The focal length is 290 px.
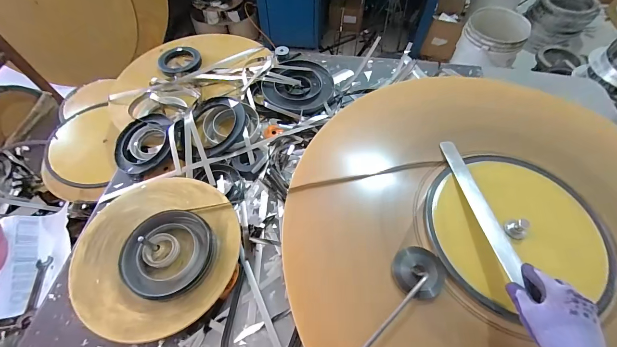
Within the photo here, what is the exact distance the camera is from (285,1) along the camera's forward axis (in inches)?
71.08

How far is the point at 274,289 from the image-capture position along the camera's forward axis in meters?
0.54

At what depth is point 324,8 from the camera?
6.236ft

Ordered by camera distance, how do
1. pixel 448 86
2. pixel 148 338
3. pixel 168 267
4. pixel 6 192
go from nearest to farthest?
pixel 148 338, pixel 168 267, pixel 448 86, pixel 6 192

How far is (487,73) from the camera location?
1.59 meters

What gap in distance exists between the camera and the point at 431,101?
0.66 metres

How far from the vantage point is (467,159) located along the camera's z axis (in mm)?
614

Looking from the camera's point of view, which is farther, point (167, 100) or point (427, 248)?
point (167, 100)

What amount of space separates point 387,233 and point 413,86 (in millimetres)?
364

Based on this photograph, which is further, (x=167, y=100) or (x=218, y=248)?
(x=167, y=100)

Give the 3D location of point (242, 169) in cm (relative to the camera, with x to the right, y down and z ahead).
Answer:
(-14.9, -0.9, 65.7)

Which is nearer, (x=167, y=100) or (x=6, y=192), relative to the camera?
(x=167, y=100)

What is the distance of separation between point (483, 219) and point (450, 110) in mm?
254

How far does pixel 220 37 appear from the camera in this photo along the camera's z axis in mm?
956

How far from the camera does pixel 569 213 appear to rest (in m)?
0.51

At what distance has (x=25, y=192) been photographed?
0.88m

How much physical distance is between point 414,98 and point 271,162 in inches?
14.54

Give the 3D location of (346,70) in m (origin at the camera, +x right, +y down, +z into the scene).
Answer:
(0.112, -0.303, 0.850)

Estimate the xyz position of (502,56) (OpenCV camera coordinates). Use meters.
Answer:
(1.052, -0.634, 1.571)

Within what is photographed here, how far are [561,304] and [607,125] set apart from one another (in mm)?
524

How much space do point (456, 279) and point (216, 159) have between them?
53.2 centimetres

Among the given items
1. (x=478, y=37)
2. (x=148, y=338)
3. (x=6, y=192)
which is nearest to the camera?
(x=148, y=338)

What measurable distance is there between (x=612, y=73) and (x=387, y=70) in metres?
0.96
